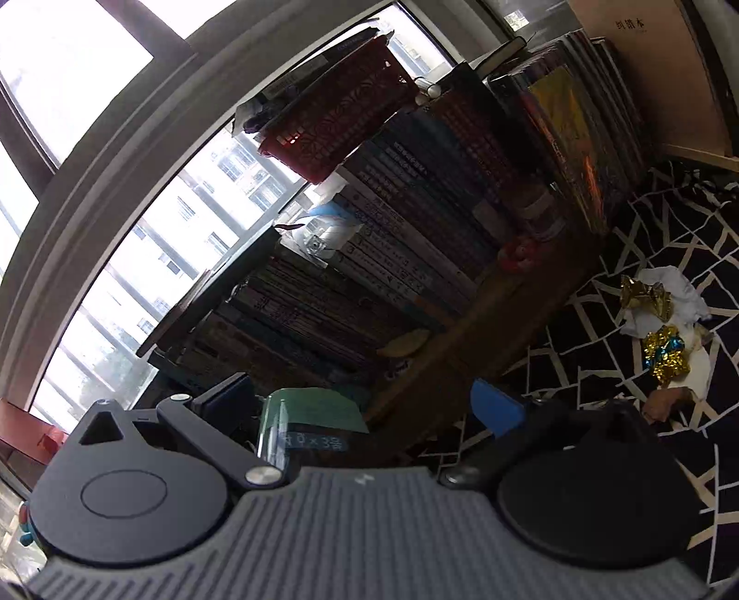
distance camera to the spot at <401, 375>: 15.8 inches
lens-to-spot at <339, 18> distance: 16.4 inches
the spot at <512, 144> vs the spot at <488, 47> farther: the spot at <488, 47>
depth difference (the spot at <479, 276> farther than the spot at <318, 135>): 2.2 inches
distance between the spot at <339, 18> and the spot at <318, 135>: 10.4 inches
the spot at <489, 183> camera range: 15.5 inches
